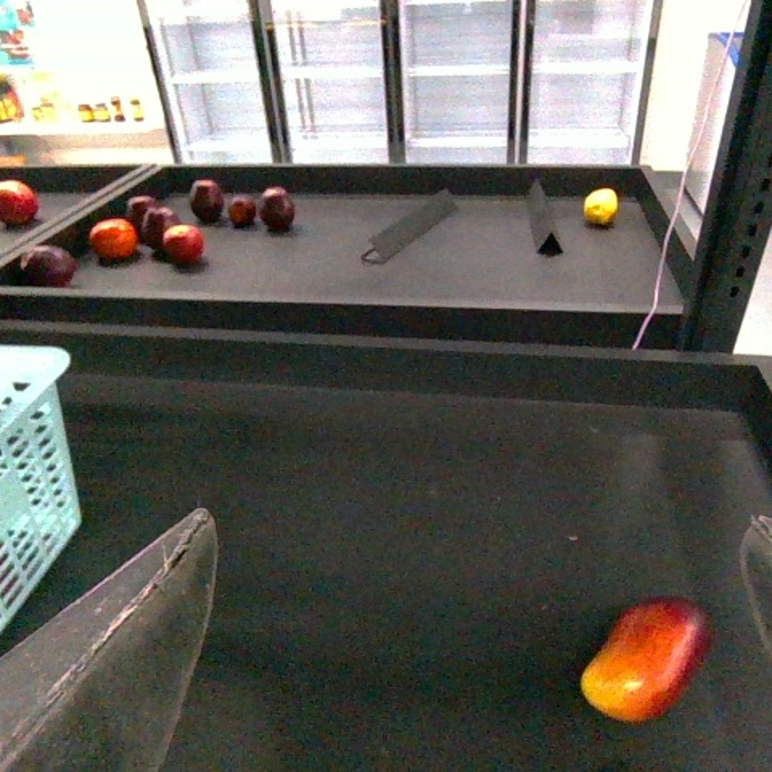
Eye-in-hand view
The displacement from the fingertips to the elongated fruit seen at (653, 652) in the end-effector frame is 15.4 cm right, 31.9 cm down and 22.7 cm forward.
